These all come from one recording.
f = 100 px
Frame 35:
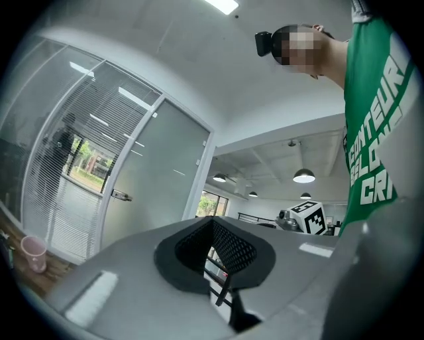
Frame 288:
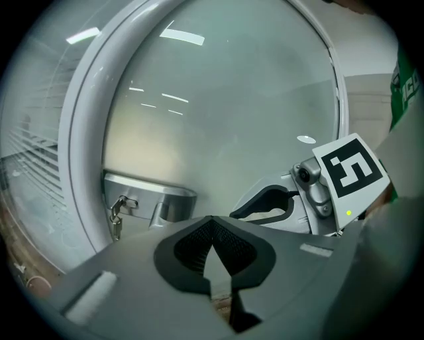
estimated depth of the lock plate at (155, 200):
0.17 m
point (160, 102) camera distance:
0.13 m
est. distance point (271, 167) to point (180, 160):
0.22 m
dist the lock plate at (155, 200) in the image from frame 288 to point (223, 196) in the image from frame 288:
0.14 m
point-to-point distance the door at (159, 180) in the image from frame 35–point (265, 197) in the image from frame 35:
6.46 m
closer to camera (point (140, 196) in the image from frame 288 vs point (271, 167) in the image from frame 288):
Point (140, 196) in the image from frame 288
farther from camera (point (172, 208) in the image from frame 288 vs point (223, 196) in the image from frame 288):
Point (223, 196) in the image from frame 288
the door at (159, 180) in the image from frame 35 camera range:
1.11 m
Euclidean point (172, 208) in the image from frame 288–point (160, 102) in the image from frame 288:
0.20 m
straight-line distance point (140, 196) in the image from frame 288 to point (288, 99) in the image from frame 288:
0.41 m
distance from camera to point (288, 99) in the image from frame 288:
0.19 m
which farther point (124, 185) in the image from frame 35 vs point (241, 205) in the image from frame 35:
Point (241, 205) in the image from frame 35
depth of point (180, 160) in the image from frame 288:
0.17 m
